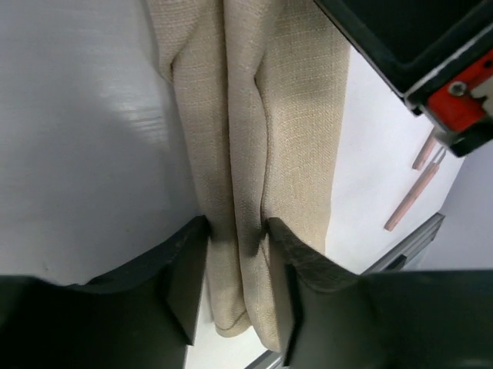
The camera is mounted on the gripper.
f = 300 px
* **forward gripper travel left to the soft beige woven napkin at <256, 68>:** 0.9 in
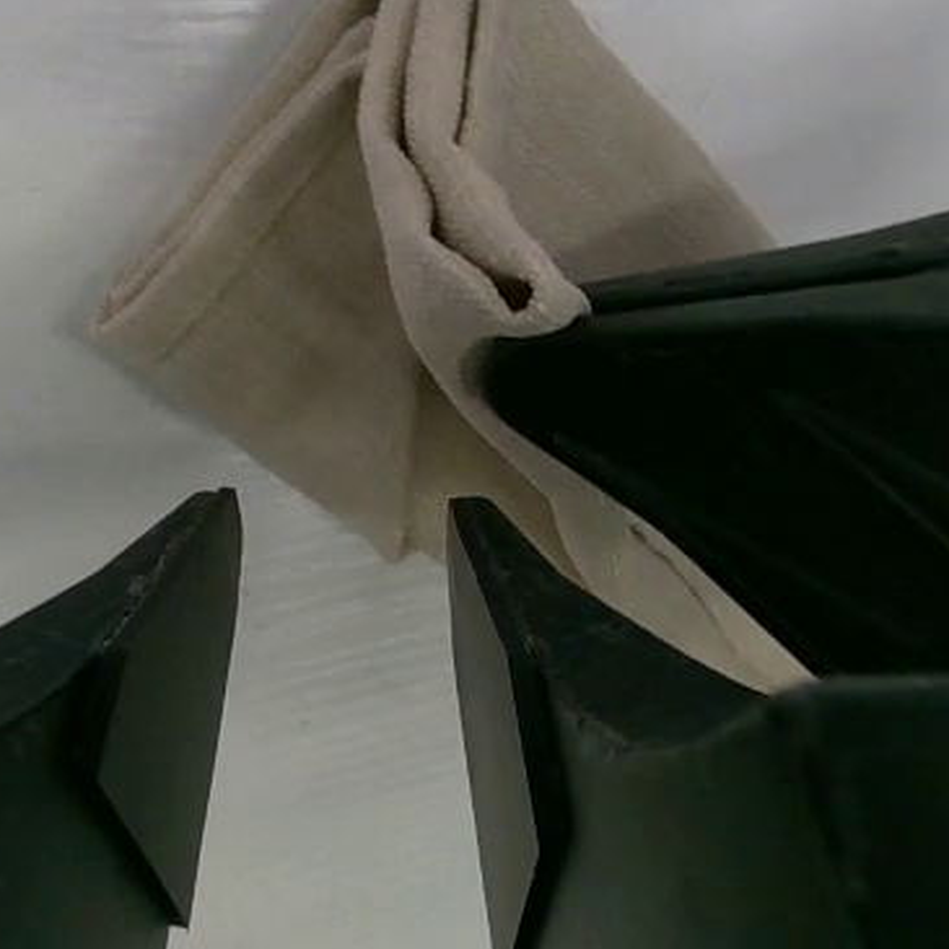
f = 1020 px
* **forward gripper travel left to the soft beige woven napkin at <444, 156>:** 0.9 in
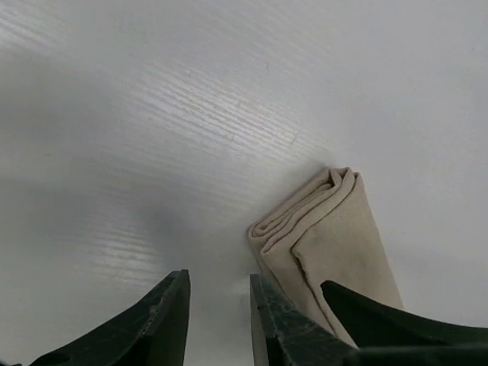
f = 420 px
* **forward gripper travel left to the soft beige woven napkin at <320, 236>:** 3.6 in
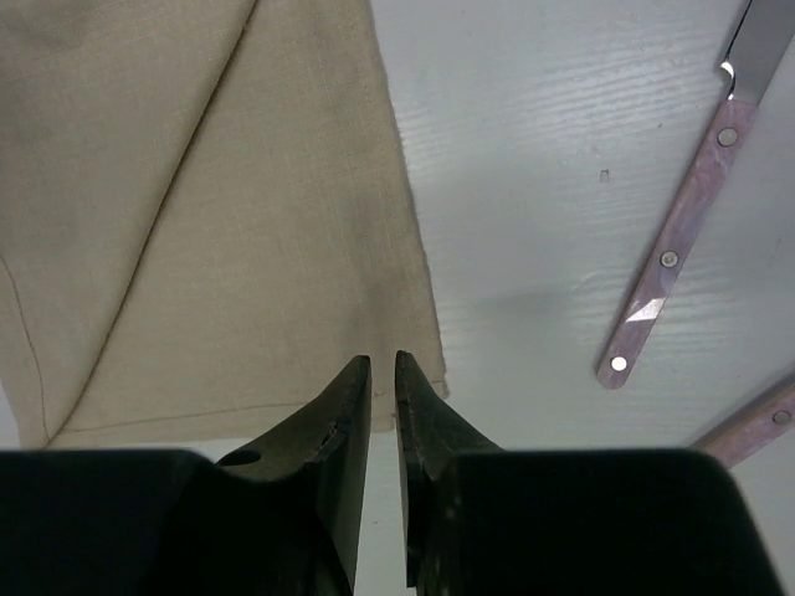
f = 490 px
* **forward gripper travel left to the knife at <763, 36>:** 3.7 in
